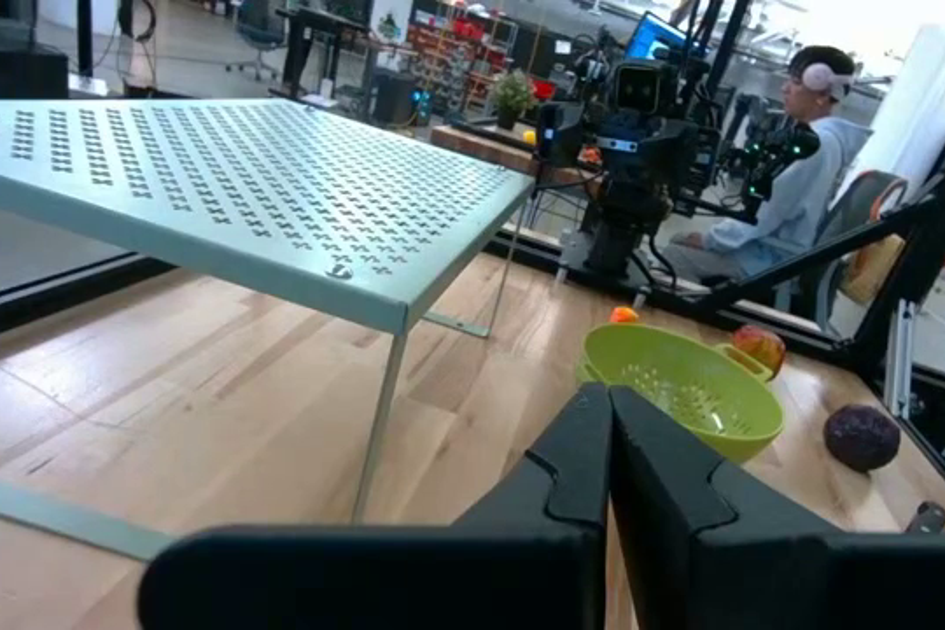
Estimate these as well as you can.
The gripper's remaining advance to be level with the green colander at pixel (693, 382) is 32 cm.
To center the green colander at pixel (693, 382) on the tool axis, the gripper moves 10 cm right and 15 cm down.
